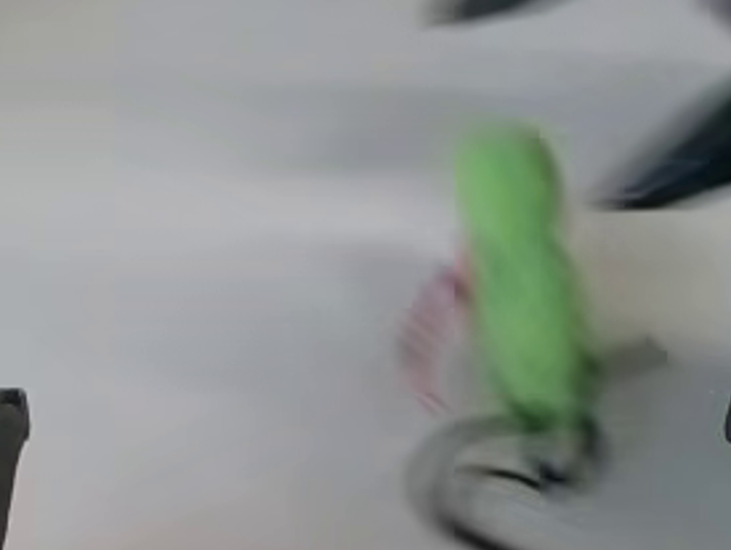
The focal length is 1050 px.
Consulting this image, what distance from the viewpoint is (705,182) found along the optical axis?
0.238 m

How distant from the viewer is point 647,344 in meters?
0.299

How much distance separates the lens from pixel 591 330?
0.300 m

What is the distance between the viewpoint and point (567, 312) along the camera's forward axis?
260 mm

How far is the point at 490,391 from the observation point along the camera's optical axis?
278mm

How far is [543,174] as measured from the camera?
0.274m

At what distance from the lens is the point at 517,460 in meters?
0.261

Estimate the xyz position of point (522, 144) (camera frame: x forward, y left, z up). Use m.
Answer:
(0.276, -0.039, 0.033)

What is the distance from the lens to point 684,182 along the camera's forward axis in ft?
0.782

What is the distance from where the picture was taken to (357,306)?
0.985 feet
